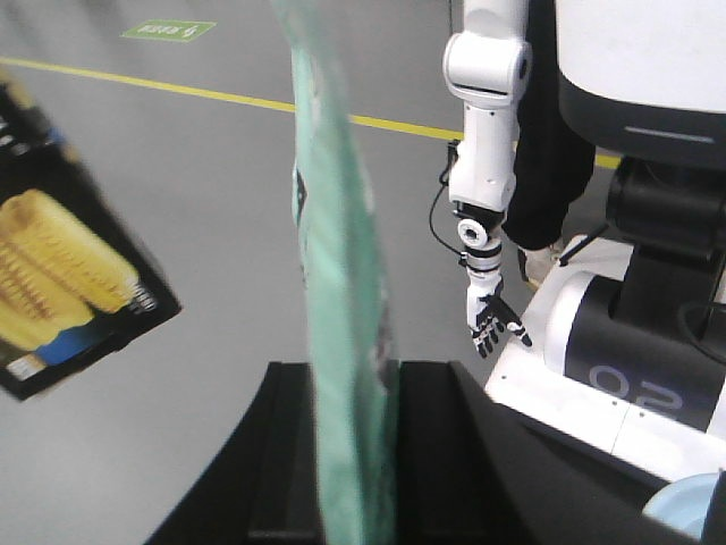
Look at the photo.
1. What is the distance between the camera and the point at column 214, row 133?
about 96.1 inches
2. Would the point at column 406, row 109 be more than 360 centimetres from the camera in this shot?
no
